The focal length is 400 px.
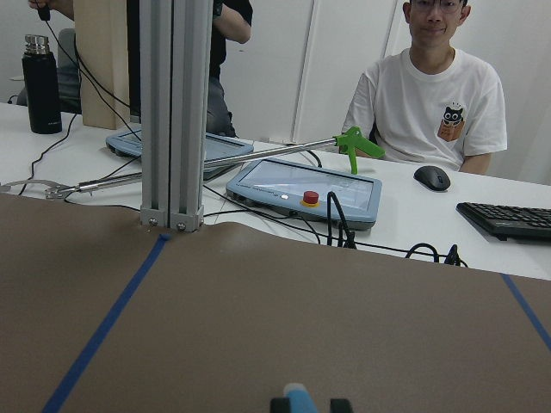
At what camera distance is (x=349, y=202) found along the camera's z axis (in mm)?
782

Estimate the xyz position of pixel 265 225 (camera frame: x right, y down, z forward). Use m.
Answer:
(-0.018, 0.038, 0.724)

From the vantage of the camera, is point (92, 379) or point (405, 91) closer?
point (92, 379)

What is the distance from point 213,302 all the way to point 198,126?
17.7cm

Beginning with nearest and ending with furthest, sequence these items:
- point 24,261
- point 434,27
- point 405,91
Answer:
point 24,261 < point 434,27 < point 405,91

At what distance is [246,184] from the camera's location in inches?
31.34

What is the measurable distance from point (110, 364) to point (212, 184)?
0.582m

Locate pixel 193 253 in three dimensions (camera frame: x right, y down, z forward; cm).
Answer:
(-8.9, 5.2, 42.9)

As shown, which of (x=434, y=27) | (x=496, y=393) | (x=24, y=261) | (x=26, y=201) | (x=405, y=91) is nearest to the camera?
(x=496, y=393)

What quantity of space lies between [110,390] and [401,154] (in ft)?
4.228

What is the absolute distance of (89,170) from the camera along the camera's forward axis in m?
0.836

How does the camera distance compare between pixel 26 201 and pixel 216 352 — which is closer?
pixel 216 352

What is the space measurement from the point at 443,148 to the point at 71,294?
1.287 m

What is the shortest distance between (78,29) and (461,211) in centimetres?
100.2

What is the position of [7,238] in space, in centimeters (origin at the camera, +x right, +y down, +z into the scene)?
(-27.9, 3.5, 41.2)

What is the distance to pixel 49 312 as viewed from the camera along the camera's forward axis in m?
0.330

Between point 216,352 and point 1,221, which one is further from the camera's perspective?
point 1,221

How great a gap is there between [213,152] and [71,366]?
69.3cm

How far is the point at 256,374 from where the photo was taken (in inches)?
11.86

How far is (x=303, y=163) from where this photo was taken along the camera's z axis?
39.74 inches

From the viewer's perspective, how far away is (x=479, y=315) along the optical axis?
399mm

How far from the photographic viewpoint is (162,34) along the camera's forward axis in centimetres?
37.7

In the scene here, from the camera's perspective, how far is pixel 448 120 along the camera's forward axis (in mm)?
1321
